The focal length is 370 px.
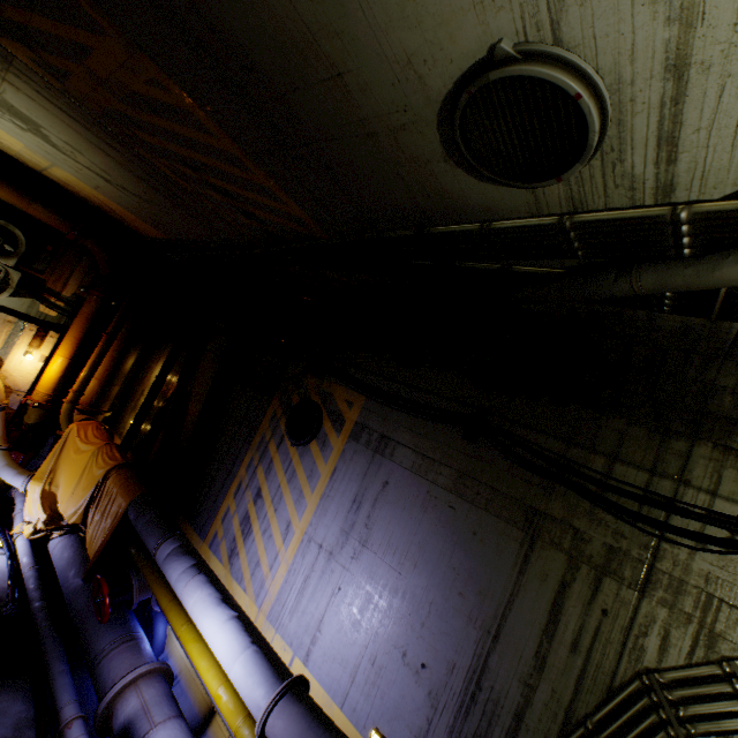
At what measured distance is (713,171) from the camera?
1847mm

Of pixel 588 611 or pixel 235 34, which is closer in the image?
pixel 235 34

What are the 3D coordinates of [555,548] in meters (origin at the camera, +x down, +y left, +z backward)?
(1.90, -1.97, -3.90)

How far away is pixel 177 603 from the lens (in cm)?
525

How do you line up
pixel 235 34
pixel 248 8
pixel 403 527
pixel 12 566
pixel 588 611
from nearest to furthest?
1. pixel 248 8
2. pixel 235 34
3. pixel 588 611
4. pixel 403 527
5. pixel 12 566

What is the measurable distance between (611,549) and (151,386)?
10120mm

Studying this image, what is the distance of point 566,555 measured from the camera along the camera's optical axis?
3830mm

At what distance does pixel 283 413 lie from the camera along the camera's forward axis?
22.7 ft

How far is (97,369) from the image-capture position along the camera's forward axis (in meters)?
9.01

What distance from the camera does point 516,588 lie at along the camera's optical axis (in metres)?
3.97

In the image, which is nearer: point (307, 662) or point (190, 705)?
point (307, 662)

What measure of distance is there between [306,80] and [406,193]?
108 cm

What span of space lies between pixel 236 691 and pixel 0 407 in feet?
27.1

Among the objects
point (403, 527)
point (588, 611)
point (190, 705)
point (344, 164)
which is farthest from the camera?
point (190, 705)

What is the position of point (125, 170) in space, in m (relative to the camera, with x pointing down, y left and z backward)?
(-2.98, 3.65, -5.53)

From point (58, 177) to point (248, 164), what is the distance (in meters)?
6.78

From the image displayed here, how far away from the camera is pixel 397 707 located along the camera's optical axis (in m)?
4.19

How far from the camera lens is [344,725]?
14.5ft

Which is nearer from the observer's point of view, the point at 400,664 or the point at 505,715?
the point at 505,715

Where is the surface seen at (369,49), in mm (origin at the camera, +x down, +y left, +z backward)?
(-1755, -3, -2023)

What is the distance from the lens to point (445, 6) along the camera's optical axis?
1.67m

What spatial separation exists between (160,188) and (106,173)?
131 centimetres

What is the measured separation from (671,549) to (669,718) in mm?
1304
